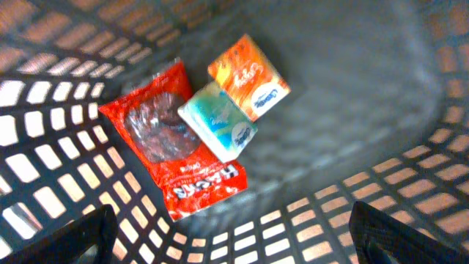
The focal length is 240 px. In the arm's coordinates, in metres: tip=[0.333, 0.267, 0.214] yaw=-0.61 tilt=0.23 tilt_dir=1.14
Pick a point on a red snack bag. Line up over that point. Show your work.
Red snack bag: pixel (198, 180)
Spot straight below the gripper: (240, 136)
Error right in the picture ≈ -0.046 m
Error up in the picture ≈ -0.059 m
Picture right, in the arm's axes = (cos(yaw), sin(yaw)) = (cos(-0.61), sin(-0.61)) = (0.820, -0.573)
Picture up, in the arm's axes = (-sin(yaw), cos(yaw)) = (0.573, 0.820)
Move = error right * picture right + error up * picture up = -0.046 * (0.820, -0.573) + (-0.059) * (0.573, 0.820) = (-0.072, -0.022) m
Goal = tip + move = (0.333, 0.267) + (-0.072, -0.022) = (0.261, 0.245) m
Length of the move = sqrt((-0.072)^2 + (-0.022)^2) = 0.075 m
Lined up before moving (within 0.02 m)? 0.075 >= 0.02, so no
